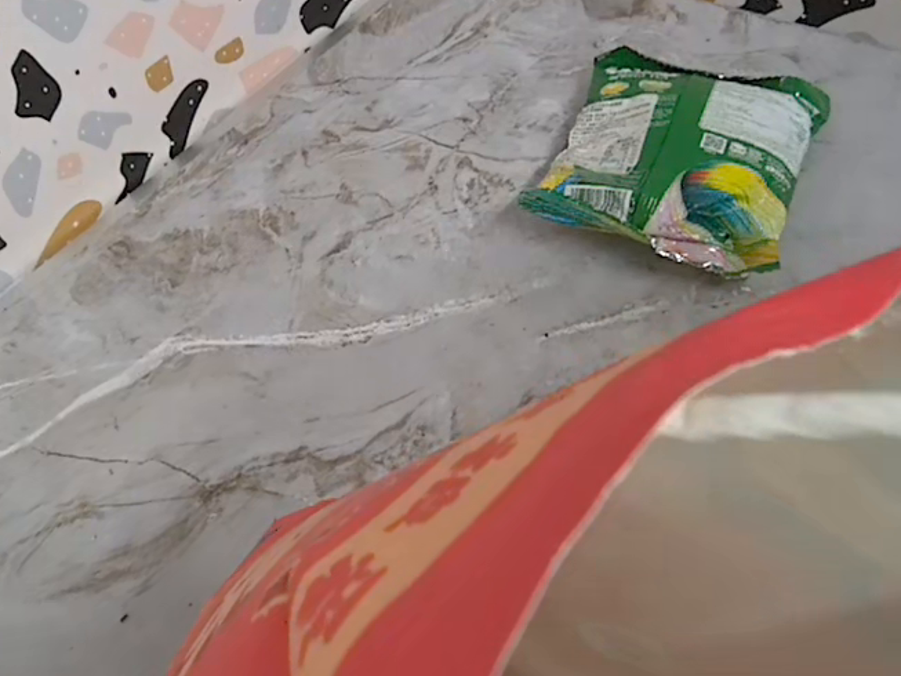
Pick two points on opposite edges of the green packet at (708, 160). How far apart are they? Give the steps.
Actual size ≈ 12.2 cm
Edge pixels: (576, 117), (791, 187)
Apparent size = sqrt((791 - 576)^2 + (187 - 117)^2) = 226 px
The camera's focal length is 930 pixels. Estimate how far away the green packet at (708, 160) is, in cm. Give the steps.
Distance = focal length * actual size / apparent size = 930 * 12.2 / 226 = 50.2 cm
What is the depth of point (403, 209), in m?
0.549
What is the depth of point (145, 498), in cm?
44.7
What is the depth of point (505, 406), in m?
0.446
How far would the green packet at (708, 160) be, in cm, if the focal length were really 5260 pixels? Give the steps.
Distance = focal length * actual size / apparent size = 5260 * 12.2 / 226 = 283.9 cm
